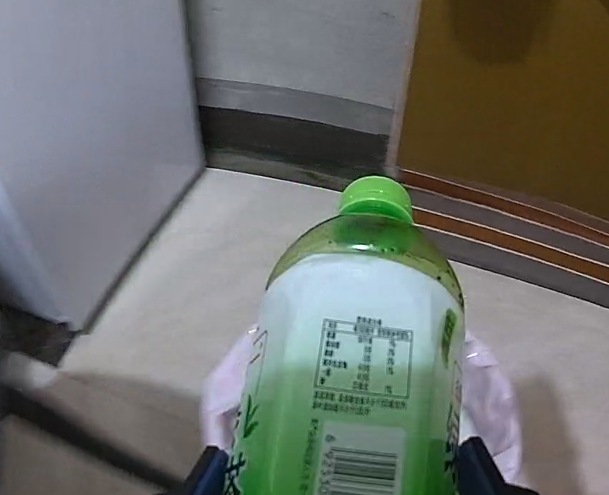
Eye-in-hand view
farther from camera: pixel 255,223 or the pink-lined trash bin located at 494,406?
Pixel 255,223
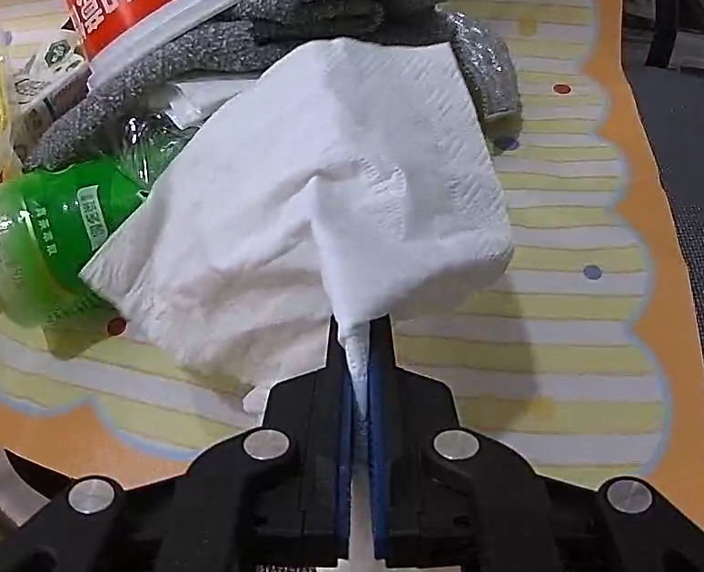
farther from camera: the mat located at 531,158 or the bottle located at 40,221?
The mat
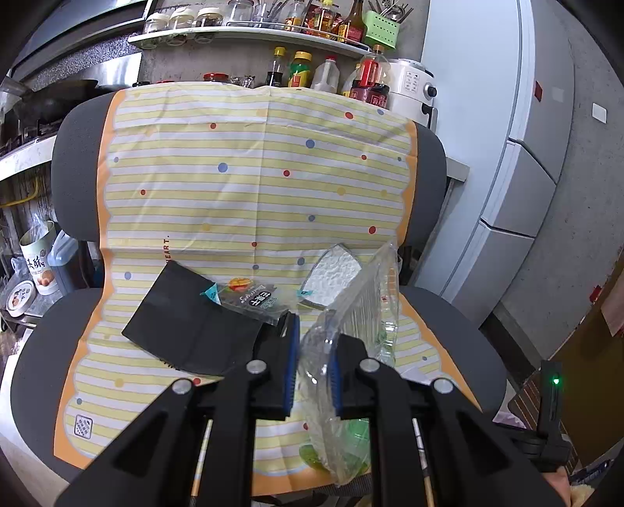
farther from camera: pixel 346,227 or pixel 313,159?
Pixel 346,227
